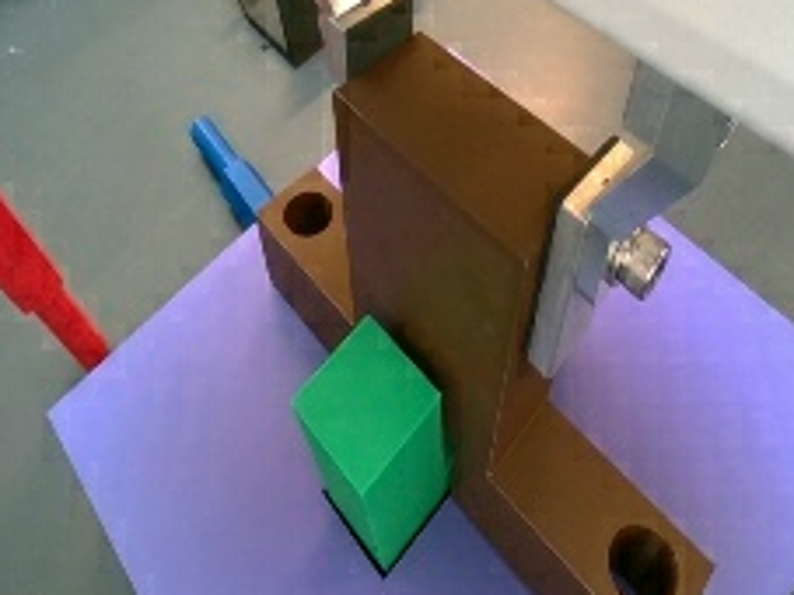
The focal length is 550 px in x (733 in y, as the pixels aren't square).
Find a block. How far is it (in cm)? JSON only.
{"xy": [369, 421], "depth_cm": 15.0}
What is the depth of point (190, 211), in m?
0.329
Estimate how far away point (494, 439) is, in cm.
16.1
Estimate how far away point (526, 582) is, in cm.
18.3
